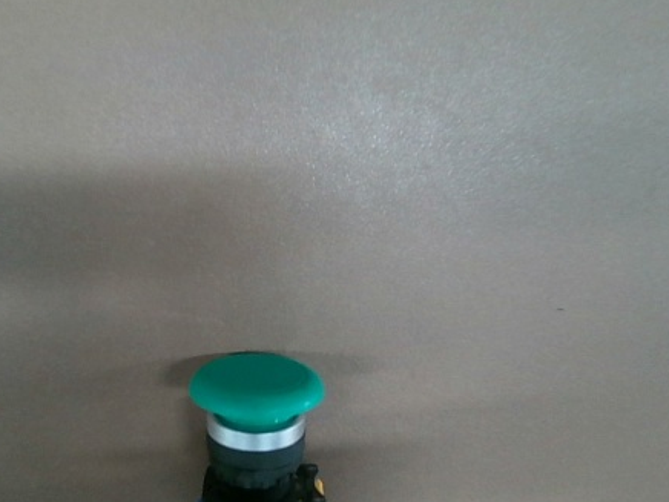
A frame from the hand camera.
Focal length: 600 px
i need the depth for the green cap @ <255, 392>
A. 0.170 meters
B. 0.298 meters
A. 0.170 meters
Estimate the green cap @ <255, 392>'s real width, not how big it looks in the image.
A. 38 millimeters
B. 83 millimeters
A. 38 millimeters
